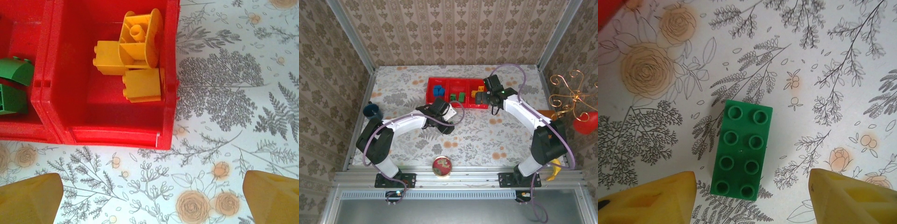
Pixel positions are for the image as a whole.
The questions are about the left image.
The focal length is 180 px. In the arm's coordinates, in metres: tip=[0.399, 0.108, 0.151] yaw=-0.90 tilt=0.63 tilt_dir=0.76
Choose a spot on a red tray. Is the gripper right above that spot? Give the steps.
Red tray: at (112, 135)
Where the gripper would land: (159, 160)
Offset right in the image ≈ -0.048 m
Offset up in the image ≈ 0.029 m
Image right, in the arm's axes = (cos(yaw), sin(yaw)) = (cos(-0.90), sin(-0.90)) = (0.622, -0.783)
Image up, in the arm's axes = (-sin(yaw), cos(yaw)) = (0.783, 0.622)
Move = offset right * image right + offset up * image up = -0.048 * (0.622, -0.783) + 0.029 * (0.783, 0.622) = (-0.007, 0.056) m
Goal = tip + move = (0.399, 0.108) + (-0.007, 0.056) = (0.392, 0.164) m
Distance to move = sqrt((-0.007)^2 + 0.056^2) = 0.056 m
Lined up (within 0.02 m)? 0.056 >= 0.02, so no
